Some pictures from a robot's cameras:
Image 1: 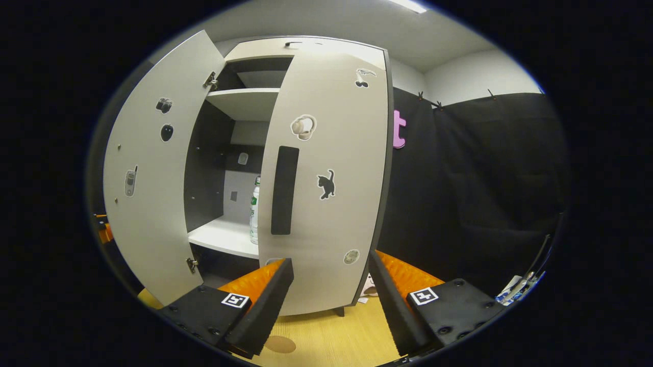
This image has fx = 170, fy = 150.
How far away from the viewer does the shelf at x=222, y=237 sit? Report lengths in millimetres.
379

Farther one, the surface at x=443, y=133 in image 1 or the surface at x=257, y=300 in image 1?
surface at x=443, y=133 in image 1

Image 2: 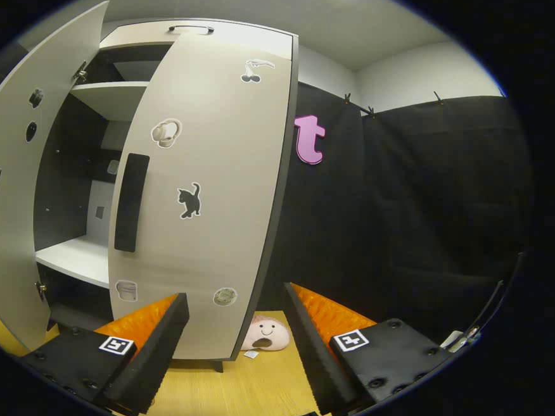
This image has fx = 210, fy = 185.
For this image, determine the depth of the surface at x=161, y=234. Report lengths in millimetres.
245

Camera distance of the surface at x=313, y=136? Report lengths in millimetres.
977

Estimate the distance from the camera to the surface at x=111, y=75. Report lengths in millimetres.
316

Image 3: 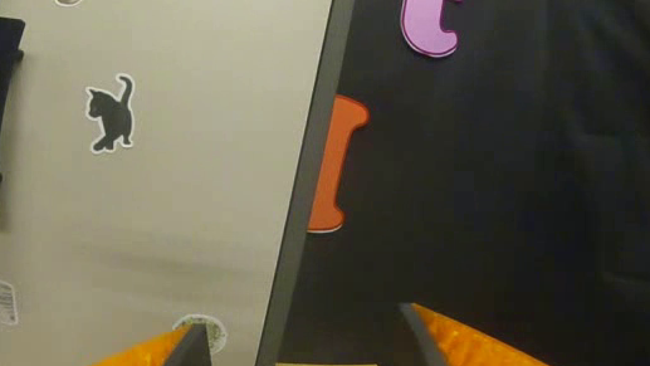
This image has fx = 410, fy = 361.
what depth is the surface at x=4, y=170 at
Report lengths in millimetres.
208

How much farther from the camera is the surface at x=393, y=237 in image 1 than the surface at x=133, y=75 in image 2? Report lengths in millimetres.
527

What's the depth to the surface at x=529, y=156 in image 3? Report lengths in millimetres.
960

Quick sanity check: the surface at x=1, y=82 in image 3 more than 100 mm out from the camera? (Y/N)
Y

